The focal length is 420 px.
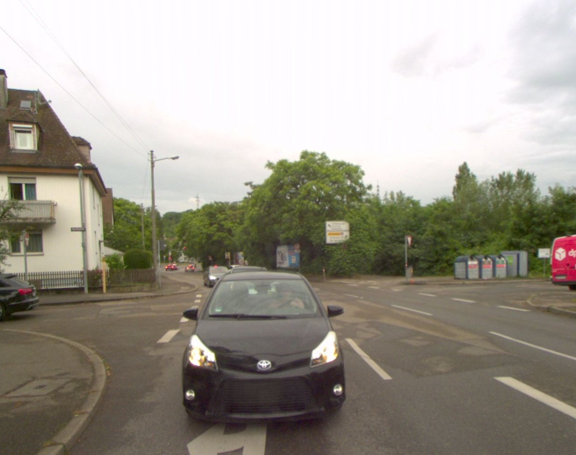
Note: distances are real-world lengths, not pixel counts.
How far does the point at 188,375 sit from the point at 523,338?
7.99 m

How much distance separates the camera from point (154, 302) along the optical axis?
60.1ft

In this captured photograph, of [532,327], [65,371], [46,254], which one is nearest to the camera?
[65,371]

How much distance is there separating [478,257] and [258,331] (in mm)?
28110

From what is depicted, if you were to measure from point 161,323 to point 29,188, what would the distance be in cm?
1614

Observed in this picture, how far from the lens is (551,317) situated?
40.0 ft

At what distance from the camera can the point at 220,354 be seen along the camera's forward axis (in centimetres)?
394

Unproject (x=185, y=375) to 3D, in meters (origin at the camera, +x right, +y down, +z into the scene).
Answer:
(-0.97, 1.41, 3.85)

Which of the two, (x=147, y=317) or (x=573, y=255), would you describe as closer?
(x=147, y=317)

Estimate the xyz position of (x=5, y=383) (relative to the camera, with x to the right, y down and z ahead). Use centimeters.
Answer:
(-398, 220, 565)

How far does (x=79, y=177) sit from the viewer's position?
2385 cm

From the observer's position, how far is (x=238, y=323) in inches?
229

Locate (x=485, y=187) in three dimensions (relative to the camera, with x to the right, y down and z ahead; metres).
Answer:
(19.65, -3.82, 42.68)

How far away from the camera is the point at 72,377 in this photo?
6033 millimetres

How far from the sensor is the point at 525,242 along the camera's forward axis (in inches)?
1287

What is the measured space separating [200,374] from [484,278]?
28888mm

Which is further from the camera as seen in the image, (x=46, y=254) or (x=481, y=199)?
(x=481, y=199)

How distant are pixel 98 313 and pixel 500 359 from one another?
1254cm

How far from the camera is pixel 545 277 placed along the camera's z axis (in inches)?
1091

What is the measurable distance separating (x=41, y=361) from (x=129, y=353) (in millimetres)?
1593

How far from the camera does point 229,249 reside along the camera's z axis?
74.2m

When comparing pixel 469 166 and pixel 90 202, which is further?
pixel 469 166

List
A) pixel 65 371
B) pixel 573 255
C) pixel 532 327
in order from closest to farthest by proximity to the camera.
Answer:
pixel 65 371, pixel 532 327, pixel 573 255
